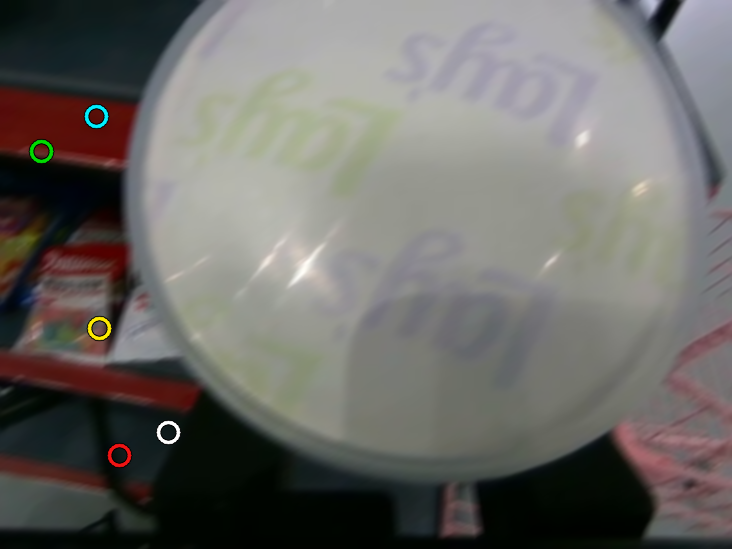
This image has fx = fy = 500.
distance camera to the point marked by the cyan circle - 29.6 cm
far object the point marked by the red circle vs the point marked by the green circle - the point marked by the red circle
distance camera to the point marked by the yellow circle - 63.9 cm
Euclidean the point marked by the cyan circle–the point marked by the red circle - 85.3 cm
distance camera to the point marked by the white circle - 98.0 cm
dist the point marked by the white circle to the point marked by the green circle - 80.7 cm
